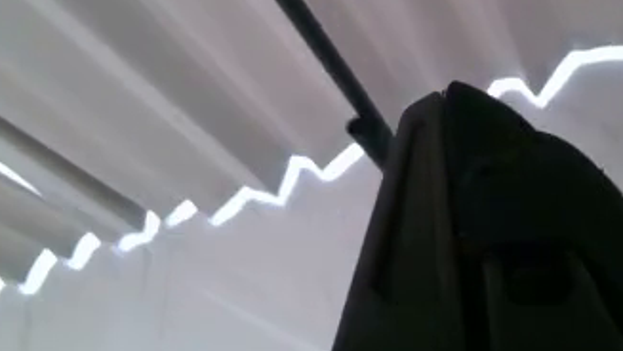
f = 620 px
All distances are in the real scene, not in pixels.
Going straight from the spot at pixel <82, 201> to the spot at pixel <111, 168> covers 0.143 m.
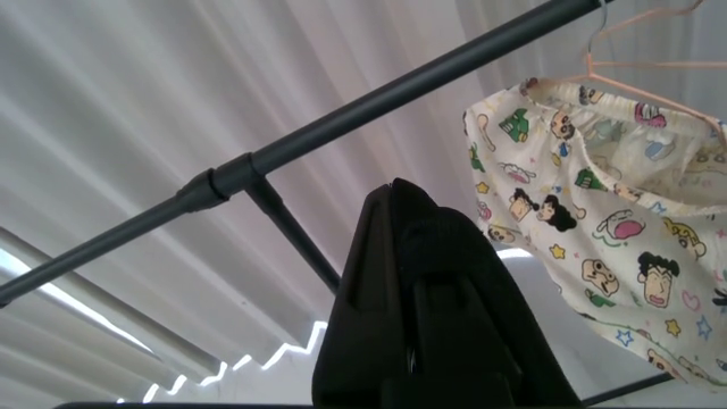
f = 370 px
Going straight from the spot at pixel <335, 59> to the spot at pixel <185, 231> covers 0.702 m.
